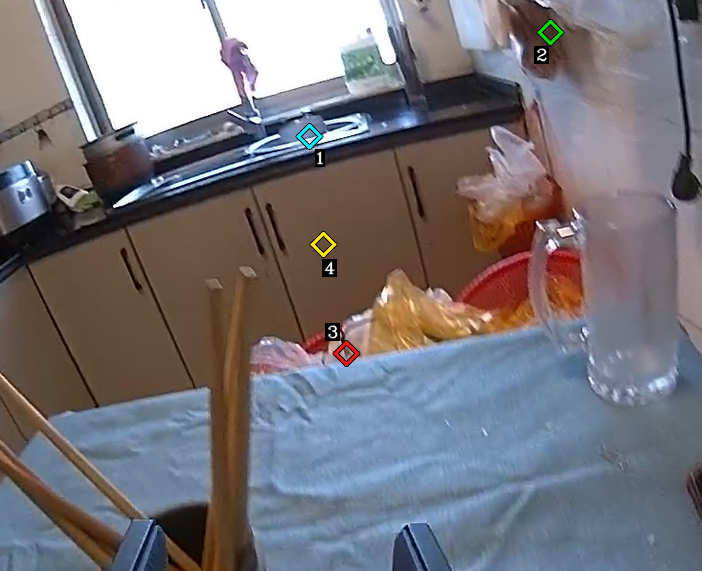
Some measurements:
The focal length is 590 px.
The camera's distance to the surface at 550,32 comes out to 0.919 metres.
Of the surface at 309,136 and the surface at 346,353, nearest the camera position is the surface at 346,353.
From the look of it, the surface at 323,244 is 1.508 metres from the camera.
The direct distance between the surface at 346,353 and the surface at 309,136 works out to 0.773 metres.
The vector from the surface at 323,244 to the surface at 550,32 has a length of 0.802 metres.
